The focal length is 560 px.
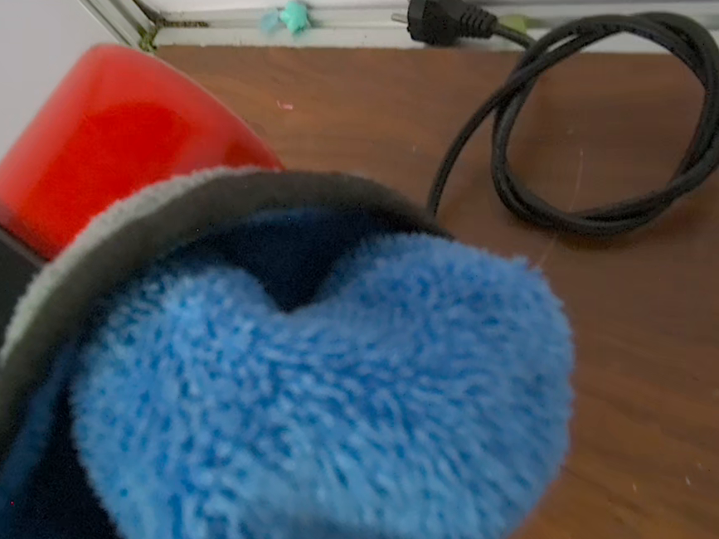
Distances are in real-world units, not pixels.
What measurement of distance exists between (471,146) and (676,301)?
0.426 feet

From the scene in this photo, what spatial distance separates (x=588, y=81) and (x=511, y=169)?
0.202 ft

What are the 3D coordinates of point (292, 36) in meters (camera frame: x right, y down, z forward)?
(-0.057, -0.181, 0.457)

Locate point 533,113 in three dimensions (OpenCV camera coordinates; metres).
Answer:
(0.095, -0.082, 0.330)

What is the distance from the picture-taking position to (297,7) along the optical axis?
44.8 cm

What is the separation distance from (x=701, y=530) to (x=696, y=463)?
0.074 ft

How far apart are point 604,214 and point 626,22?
0.092 metres

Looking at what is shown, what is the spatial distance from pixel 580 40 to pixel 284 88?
20.7cm

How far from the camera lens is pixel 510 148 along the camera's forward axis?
32.7 centimetres

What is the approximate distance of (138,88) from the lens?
13.3 cm

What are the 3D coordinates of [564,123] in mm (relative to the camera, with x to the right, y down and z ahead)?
(108, -74, 320)

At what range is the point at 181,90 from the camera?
0.447ft

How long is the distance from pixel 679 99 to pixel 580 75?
5.0 centimetres

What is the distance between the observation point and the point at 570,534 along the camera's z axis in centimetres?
24.1

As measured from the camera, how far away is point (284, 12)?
1.484ft

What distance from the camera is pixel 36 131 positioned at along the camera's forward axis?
0.133 meters

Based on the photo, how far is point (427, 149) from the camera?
0.348 metres

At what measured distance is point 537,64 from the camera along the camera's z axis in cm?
32.3
